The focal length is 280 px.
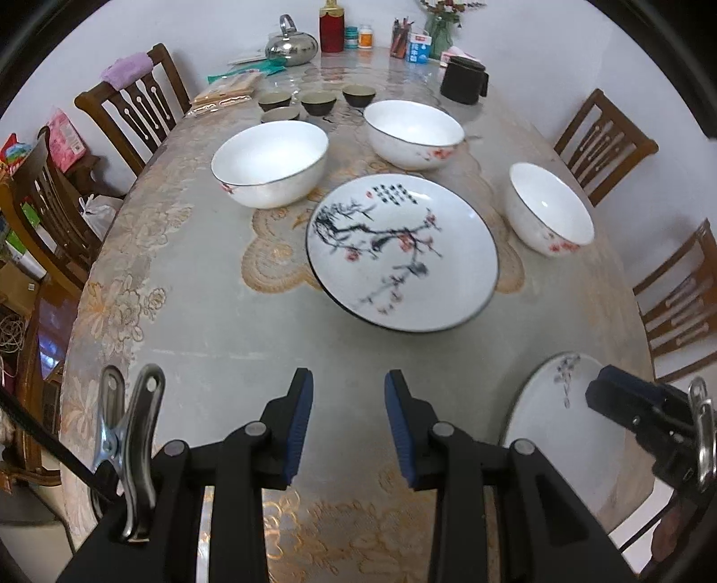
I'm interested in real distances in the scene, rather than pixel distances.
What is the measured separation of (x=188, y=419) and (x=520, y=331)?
1.043ft

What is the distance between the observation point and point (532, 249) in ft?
0.91

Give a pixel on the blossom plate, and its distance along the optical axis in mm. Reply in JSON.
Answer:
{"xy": [402, 251], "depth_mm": 253}

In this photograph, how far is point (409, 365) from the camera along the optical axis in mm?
219

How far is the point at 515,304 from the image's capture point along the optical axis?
0.24 meters

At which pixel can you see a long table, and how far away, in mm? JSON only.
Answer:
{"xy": [188, 314], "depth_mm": 233}

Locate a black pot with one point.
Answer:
(464, 80)

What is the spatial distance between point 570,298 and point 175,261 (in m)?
0.46

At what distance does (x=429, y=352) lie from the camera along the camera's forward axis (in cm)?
22.3

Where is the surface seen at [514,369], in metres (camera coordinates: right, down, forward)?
(0.155, 0.059, 0.216)

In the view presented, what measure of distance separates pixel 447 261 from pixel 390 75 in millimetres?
594

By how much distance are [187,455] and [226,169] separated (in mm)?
284

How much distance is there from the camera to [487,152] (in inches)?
14.12

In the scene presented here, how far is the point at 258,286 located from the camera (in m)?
0.25

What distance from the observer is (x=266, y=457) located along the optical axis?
7.0cm

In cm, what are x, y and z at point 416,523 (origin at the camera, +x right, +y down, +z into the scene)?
(5.5, 17.2, 16.3)

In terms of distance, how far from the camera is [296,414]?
8.9cm

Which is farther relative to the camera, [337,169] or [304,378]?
[337,169]

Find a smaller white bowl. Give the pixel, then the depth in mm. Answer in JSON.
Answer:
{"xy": [550, 209], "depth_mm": 272}

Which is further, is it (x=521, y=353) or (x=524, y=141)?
(x=524, y=141)

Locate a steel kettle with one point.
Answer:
(291, 45)
